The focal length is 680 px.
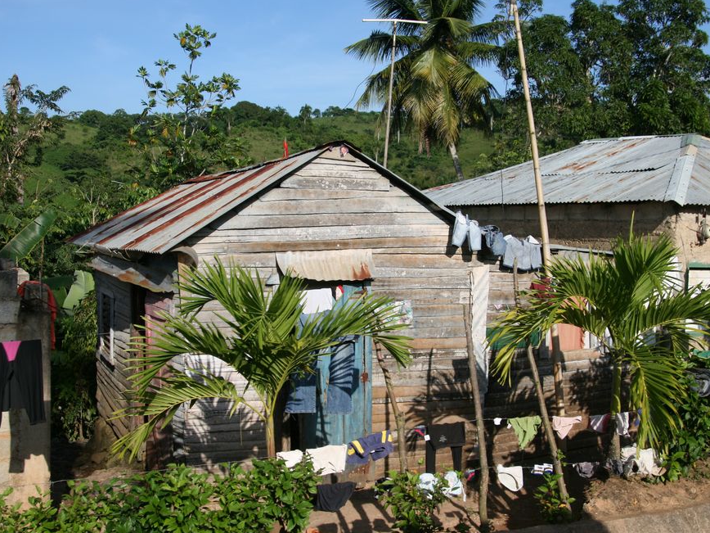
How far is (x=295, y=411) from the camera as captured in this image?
7.43 meters

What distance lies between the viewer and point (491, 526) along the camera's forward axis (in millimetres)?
6651

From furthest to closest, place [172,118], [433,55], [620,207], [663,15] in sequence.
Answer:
[663,15]
[433,55]
[172,118]
[620,207]

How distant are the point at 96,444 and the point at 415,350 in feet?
18.6

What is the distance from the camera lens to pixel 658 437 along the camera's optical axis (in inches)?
243

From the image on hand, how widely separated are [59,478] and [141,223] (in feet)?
11.9

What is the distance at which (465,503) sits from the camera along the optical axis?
7.85 meters

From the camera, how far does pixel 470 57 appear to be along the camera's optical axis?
23392mm

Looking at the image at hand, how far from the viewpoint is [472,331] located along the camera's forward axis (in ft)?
28.2

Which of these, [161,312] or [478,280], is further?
[478,280]

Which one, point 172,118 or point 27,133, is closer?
point 172,118

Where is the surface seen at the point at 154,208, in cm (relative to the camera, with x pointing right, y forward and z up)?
(-320, 1082, 92)

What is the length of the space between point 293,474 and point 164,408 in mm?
1226

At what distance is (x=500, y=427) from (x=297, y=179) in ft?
14.0

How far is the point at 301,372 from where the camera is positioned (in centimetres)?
622

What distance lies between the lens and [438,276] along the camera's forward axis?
28.1 feet

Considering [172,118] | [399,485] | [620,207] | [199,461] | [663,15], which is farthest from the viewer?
[663,15]

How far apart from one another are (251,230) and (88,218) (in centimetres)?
1033

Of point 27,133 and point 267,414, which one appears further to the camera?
point 27,133

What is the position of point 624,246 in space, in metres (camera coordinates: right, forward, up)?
(2.46, 6.14, 0.19)

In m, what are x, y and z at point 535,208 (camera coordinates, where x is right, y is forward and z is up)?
(3.20, 11.95, 1.03)

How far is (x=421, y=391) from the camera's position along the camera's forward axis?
8.58 metres

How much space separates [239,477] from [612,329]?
3.71 metres
